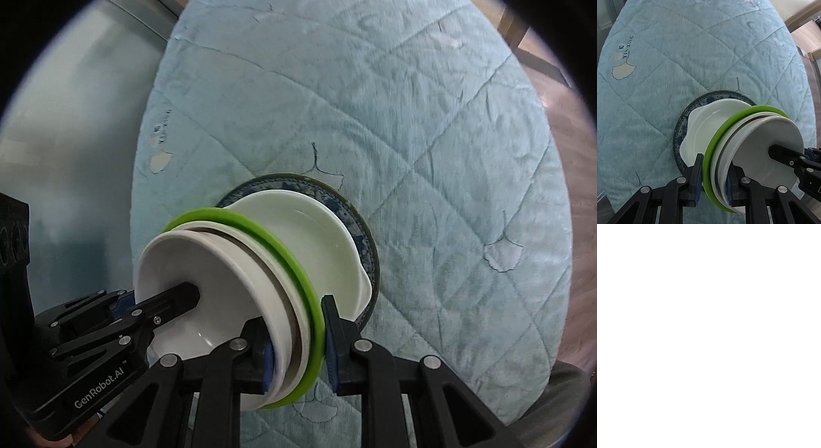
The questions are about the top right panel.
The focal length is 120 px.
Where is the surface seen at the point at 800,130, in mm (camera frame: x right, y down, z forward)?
(256, 45, 267)

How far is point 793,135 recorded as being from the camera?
0.349 feet

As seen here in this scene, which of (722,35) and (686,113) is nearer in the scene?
(686,113)

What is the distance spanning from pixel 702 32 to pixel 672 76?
125 mm

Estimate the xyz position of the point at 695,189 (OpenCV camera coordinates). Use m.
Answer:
(-0.010, 0.049, 0.066)

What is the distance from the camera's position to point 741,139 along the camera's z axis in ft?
0.269

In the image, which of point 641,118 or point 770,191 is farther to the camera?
point 641,118

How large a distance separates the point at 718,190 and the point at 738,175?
23 millimetres

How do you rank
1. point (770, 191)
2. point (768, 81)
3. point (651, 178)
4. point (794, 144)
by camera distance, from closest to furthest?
point (770, 191) → point (794, 144) → point (651, 178) → point (768, 81)

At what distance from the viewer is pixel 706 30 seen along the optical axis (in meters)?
0.227

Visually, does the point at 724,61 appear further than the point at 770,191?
Yes

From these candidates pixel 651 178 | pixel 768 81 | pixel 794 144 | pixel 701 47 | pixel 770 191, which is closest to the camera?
pixel 770 191

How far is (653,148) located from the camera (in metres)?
0.172

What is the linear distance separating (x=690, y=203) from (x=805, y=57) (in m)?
2.045

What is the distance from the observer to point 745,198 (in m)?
0.058

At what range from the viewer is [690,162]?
0.148m

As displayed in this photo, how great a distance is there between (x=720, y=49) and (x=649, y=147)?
227 mm

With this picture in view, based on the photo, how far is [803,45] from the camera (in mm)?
1309

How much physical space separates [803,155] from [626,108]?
25.6cm

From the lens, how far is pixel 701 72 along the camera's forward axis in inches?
8.30

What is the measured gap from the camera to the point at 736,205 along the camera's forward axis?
0.058 m

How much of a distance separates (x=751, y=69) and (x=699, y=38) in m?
0.129

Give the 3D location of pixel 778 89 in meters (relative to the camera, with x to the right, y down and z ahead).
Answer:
(0.166, -0.059, 0.258)
